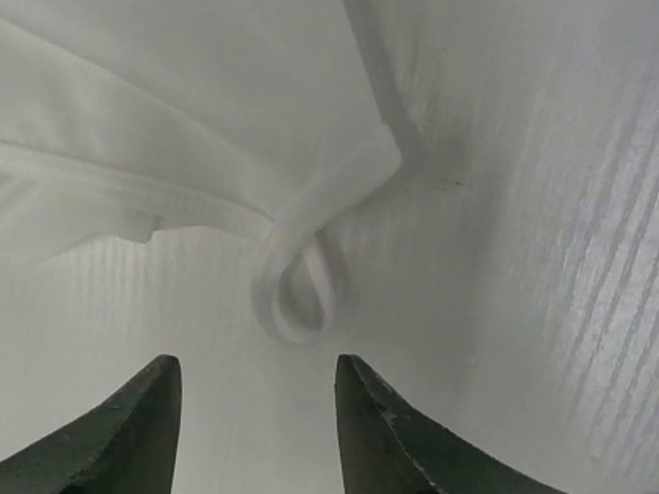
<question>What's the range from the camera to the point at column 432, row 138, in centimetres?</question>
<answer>15.7 centimetres</answer>
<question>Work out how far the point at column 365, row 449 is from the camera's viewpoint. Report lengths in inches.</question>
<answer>4.2 inches</answer>
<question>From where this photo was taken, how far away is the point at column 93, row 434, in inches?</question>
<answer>3.6 inches</answer>
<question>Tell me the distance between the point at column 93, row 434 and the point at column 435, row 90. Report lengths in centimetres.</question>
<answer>10.8 centimetres</answer>
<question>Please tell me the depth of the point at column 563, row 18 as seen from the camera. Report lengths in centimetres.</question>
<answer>14.5 centimetres</answer>
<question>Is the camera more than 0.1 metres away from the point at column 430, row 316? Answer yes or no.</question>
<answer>Yes</answer>
